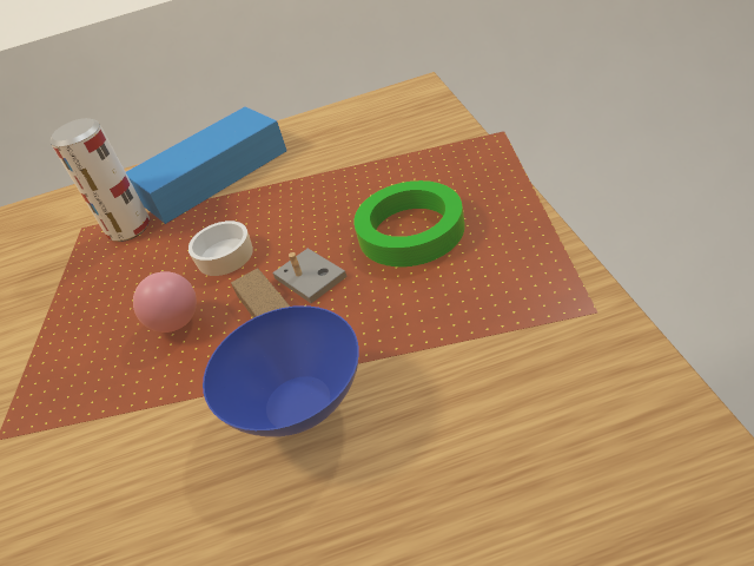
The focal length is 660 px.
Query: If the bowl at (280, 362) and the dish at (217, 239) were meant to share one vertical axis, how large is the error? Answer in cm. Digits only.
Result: 23
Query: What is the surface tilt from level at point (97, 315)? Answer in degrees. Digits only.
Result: 0
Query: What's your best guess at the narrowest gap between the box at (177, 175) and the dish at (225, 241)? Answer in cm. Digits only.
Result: 9
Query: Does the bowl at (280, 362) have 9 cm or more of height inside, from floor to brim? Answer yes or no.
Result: no
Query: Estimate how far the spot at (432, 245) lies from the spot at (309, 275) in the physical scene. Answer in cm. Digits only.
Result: 12
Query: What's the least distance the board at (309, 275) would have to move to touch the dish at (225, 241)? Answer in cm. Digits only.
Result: 5
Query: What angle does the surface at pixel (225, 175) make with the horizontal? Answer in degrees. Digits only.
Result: 90
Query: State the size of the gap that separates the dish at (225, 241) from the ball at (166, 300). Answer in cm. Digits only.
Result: 4
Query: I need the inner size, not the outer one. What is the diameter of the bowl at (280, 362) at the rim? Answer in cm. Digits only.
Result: 12
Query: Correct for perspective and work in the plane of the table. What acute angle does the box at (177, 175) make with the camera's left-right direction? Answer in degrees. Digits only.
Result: 41
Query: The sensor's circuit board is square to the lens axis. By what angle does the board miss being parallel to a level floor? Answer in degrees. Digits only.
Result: 49
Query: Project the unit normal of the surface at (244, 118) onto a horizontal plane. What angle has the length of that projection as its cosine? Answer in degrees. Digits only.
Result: 90
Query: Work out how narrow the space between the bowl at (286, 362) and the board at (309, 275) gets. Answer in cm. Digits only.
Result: 7
